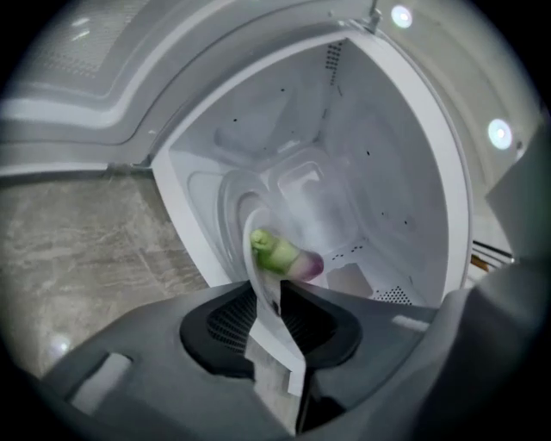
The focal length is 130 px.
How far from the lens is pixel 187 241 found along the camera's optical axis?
97 mm

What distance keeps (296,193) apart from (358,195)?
0.147 meters

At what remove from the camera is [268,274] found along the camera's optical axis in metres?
0.112

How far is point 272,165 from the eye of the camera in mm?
313

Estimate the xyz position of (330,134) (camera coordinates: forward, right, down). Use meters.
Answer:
(0.205, 0.105, -0.156)

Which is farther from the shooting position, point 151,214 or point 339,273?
point 339,273

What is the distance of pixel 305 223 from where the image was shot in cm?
33.2

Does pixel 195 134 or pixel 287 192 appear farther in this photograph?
pixel 287 192

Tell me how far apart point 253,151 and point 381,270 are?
303 millimetres

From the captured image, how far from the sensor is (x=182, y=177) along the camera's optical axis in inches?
3.75

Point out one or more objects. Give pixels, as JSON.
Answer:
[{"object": "eggplant", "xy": [285, 257]}]

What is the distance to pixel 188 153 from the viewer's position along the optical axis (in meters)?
0.108

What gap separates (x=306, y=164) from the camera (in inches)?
11.89

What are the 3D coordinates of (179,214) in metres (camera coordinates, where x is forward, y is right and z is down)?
(0.094, -0.078, -0.004)

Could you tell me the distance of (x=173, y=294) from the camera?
0.284ft

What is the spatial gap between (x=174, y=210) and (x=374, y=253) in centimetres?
32.7

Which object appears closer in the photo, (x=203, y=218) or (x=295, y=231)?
(x=203, y=218)

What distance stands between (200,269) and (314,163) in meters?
0.311
